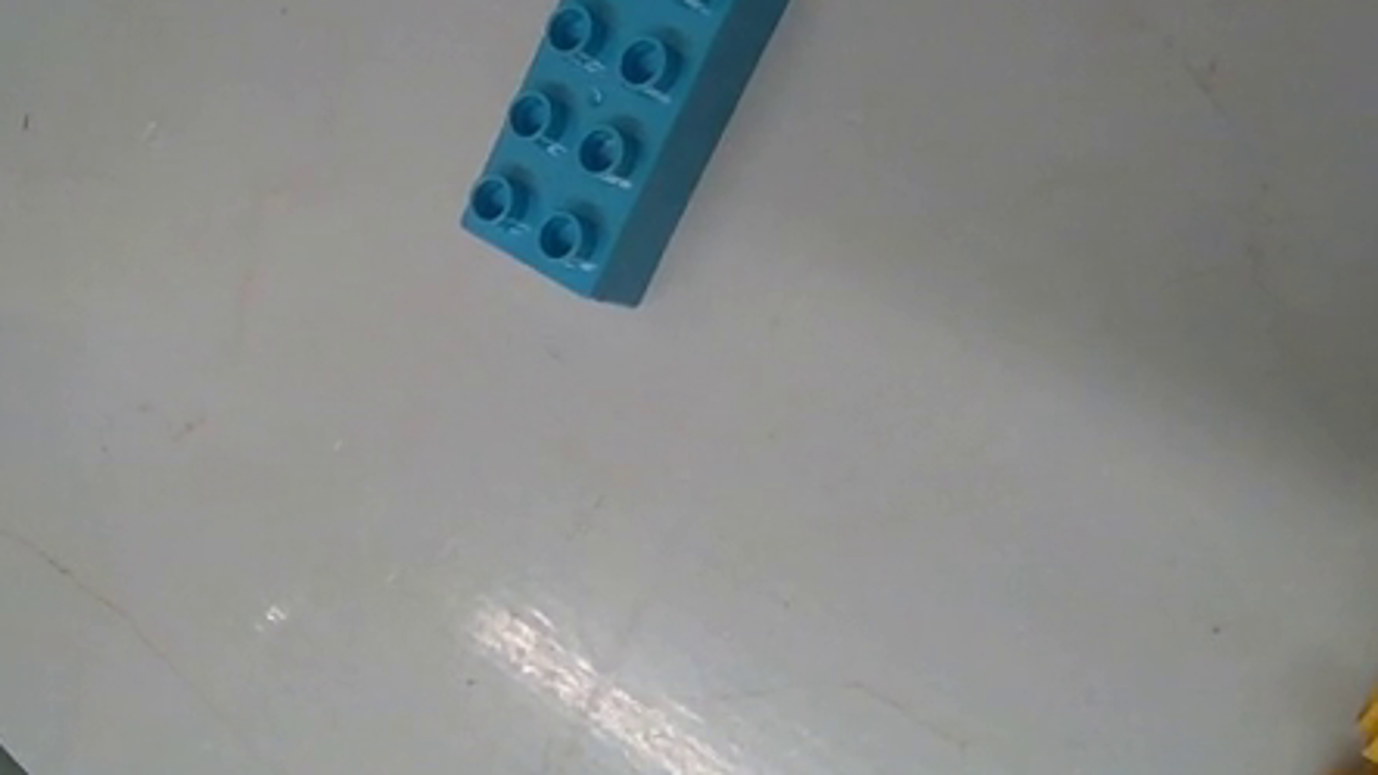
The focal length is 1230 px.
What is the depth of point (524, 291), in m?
0.241
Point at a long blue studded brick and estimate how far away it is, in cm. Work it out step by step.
Position in the image: (657, 32)
Endpoints: (540, 59), (713, 145)
Span in the image = sqrt((713 - 540)**2 + (145 - 59)**2) = 193 px
True span ~ 3.4 cm
Distance from the camera = focal length * true span / span in the image = 1230 * 3.4 / 193 = 21.7 cm
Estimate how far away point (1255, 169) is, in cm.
17.6
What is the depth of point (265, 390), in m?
0.276
